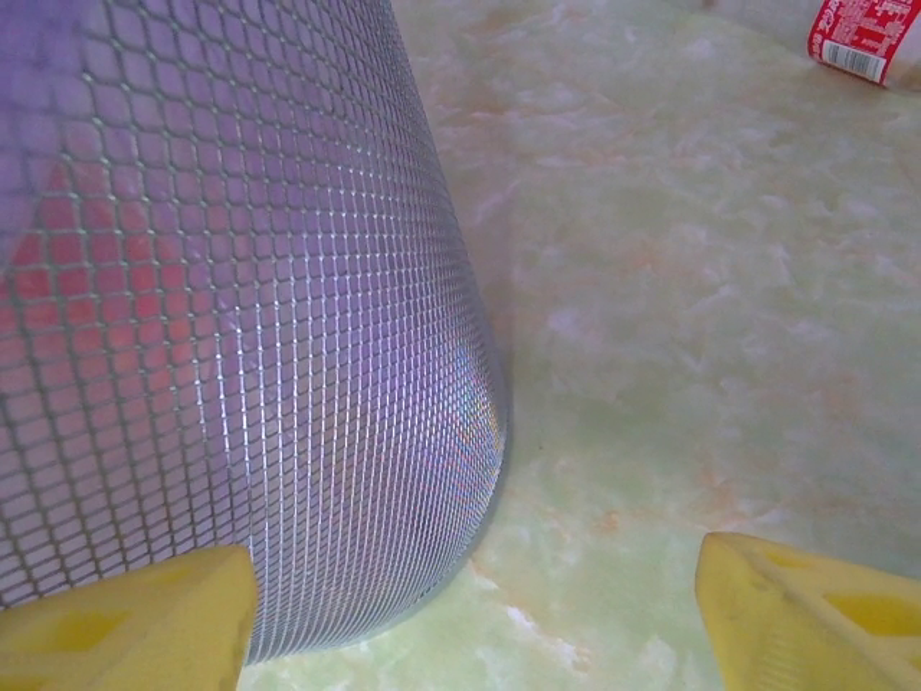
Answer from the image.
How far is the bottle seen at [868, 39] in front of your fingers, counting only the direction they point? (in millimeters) Approximately 265 mm
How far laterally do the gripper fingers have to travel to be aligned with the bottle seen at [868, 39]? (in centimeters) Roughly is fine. Right 21 cm
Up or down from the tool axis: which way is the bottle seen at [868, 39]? Up
